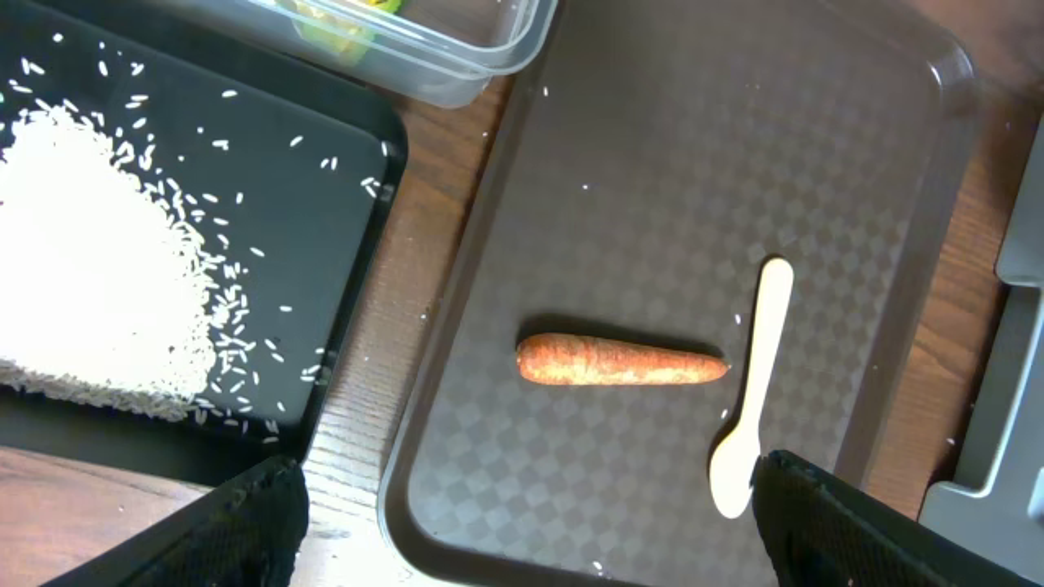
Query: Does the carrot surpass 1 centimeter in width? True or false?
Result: True.
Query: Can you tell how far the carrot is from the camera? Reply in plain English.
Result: About 28.3 centimeters from the camera.
